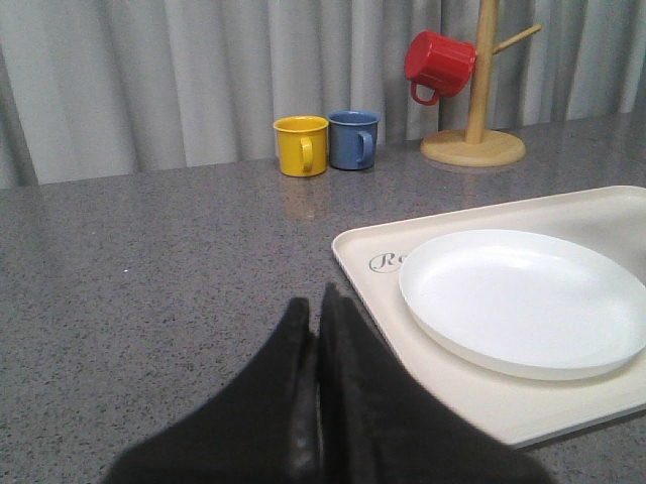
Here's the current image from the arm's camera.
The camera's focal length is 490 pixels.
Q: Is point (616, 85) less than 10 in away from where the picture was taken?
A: No.
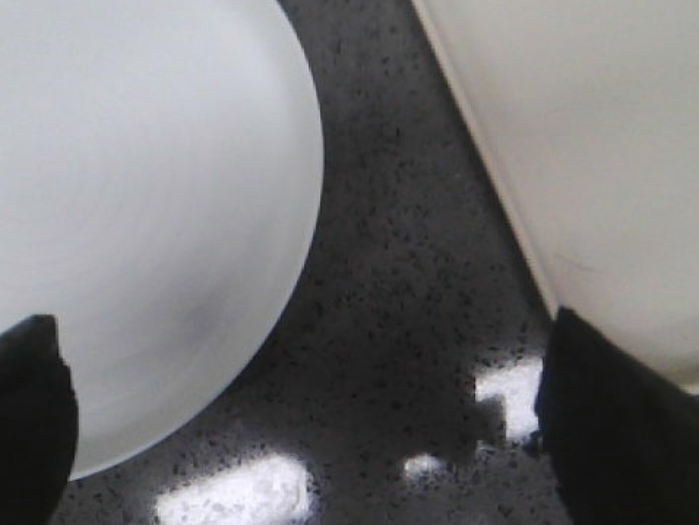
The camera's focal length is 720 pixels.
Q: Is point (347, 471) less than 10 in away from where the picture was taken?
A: Yes.
